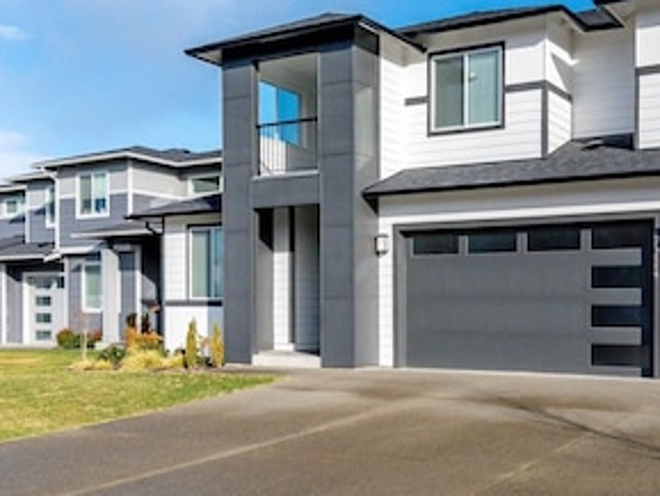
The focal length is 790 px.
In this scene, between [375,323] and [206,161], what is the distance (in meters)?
13.4

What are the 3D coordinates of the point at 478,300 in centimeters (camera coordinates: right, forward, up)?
(274, 1415, -96)

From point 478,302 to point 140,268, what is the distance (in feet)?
39.1

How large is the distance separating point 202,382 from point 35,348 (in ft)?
47.5

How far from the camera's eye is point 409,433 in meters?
8.66

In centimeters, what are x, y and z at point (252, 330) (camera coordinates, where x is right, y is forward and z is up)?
(-150, 1612, -165)

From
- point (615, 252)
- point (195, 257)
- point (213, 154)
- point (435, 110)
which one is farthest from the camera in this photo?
point (213, 154)

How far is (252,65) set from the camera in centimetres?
1620

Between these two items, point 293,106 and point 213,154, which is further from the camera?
point 213,154

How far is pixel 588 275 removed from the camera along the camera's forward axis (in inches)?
509

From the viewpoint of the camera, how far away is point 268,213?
1686 centimetres

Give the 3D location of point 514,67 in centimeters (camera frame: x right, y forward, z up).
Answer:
(351, 1452, 341)

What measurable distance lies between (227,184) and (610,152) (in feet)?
25.2

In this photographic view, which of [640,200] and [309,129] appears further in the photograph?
[309,129]

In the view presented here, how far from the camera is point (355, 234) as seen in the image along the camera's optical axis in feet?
48.5

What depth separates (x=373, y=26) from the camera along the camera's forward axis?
48.4ft

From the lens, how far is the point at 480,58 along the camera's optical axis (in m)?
15.0

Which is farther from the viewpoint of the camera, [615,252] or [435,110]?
[435,110]

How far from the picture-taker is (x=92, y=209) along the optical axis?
1041 inches

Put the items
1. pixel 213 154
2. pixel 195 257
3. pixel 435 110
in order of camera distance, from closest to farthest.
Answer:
pixel 435 110
pixel 195 257
pixel 213 154

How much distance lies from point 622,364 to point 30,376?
11065 mm

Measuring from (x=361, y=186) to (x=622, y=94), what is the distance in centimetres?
530

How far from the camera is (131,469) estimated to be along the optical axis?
7621mm
